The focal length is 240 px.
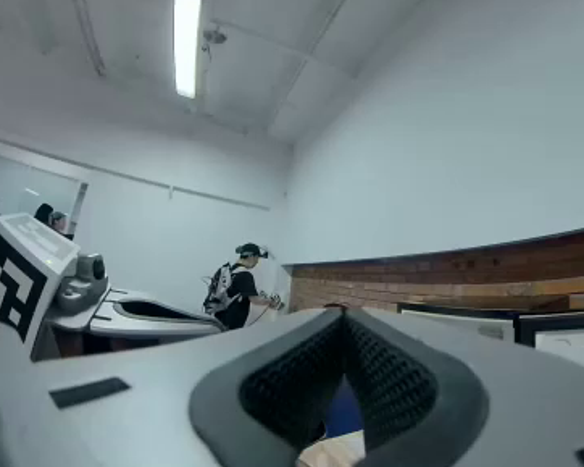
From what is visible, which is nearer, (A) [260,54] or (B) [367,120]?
(B) [367,120]

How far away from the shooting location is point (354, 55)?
1.707m

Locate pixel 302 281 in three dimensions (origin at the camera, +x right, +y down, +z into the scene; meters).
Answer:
(0.110, 0.546, 2.775)

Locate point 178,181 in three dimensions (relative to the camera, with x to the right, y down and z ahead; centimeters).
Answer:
(-145.4, -61.1, 300.4)

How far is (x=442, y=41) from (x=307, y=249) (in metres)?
1.980

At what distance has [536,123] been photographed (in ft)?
1.621

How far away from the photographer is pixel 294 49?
168.2cm

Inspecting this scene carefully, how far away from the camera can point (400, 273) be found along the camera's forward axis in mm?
1297

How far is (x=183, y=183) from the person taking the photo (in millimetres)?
3025

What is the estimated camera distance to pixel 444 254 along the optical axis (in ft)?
3.321

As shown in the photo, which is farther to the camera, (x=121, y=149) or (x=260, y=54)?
(x=121, y=149)

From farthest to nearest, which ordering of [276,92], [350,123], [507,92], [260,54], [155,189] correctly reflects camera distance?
[155,189] > [276,92] > [260,54] > [350,123] > [507,92]

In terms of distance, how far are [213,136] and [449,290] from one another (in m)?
3.253

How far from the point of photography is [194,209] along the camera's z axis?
3.061 m

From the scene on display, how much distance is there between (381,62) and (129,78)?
3163 mm

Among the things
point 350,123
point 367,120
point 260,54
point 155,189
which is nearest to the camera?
point 367,120

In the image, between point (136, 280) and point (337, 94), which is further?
point (136, 280)

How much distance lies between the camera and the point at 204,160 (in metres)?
3.122

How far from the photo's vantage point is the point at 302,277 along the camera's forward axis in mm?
2798

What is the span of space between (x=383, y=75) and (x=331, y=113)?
88.4 centimetres

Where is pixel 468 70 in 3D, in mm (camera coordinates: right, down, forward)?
(772, -721, 748)

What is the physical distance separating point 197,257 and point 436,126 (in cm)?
288.5

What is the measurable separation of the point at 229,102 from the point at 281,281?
236.3 centimetres
